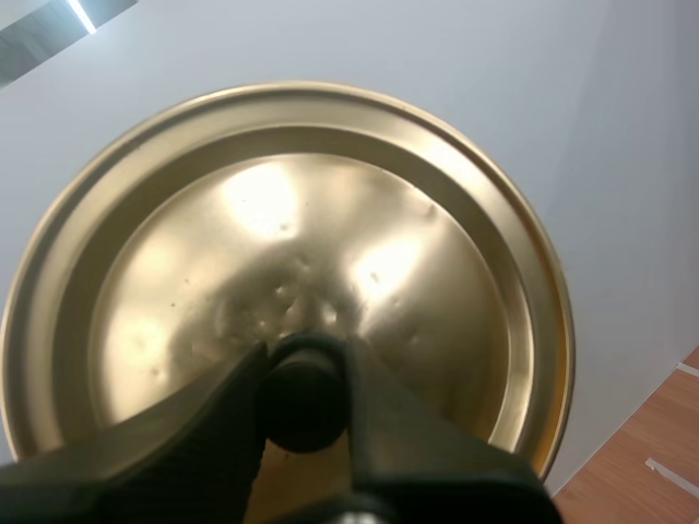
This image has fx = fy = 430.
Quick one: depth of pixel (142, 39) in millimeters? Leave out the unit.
357
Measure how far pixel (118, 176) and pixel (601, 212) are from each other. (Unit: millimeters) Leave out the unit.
572
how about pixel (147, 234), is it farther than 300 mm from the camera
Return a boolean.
False
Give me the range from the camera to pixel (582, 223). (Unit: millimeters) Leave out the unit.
547
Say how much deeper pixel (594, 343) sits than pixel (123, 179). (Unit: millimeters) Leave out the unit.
436
